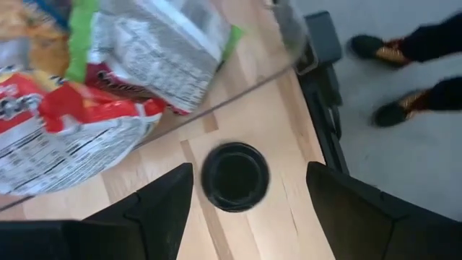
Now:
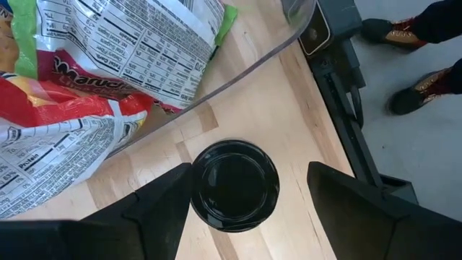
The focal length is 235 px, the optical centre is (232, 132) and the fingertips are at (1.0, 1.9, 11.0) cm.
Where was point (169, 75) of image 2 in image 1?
[183, 85]
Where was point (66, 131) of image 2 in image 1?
[107, 127]
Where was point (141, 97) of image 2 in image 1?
[158, 101]
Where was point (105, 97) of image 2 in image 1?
[134, 101]
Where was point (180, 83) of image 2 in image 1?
[191, 91]
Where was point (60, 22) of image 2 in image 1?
[105, 41]
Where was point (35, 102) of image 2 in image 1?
[85, 103]
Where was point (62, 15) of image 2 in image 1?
[107, 36]
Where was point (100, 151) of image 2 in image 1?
[129, 144]
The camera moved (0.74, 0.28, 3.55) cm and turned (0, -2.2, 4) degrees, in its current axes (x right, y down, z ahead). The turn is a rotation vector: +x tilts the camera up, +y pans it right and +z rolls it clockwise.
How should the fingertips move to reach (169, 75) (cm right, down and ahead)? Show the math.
In image 1: (183, 85)
Lens distortion: small
Corrected for the turn = (183, 85) rotated by (0, 2.2, -4) degrees = (189, 89)
Parallax in x = 189 - 169 = 20 px
Pixels from centre = 189 - 232 = -43 px
Depth = (focal length * move right - pixels from centre * move ahead) / parallax = (235 * 0.74 - (-43) * 3.55) / 20 = (173.9 - (-152.65)) / 20 = 326.55 / 20 = 16.3 cm
Right of the camera = (x - centre x) * depth / focal length = (169 - 232) * 16.3 / 235 = -4.4 cm
Down from the camera = (y - centre y) * depth / focal length = (75 - 132) * 16.3 / 235 = -4.0 cm
Offset = (right, down, depth) - fingertips = (-4.4, -4.0, 16.3) - (1.0, 1.9, 11.0) = (-5.4, -5.9, 5.3) cm
Would closing now pinch that exact spot? no
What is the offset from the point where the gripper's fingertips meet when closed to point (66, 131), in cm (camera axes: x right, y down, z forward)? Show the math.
In image 1: (107, 127)
Lens distortion: small
Corrected for the turn = (107, 127) rotated by (0, 2.2, -4) degrees = (118, 135)
Parallax in x = 118 - 66 = 52 px
Pixels from centre = 118 - 232 = -114 px
Depth = (focal length * move right - pixels from centre * move ahead) / parallax = (235 * 0.74 - (-114) * 3.55) / 52 = (173.9 - (-404.7)) / 52 = 578.6 / 52 = 11.1 cm
Right of the camera = (x - centre x) * depth / focal length = (66 - 232) * 11.1 / 235 = -7.8 cm
Down from the camera = (y - centre y) * depth / focal length = (131 - 132) * 11.1 / 235 = 0.0 cm
Offset = (right, down, depth) - fingertips = (-7.8, 0.0, 11.1) - (1.0, 1.9, 11.0) = (-8.8, -1.9, 0.1) cm
Would closing now pinch that exact spot? no
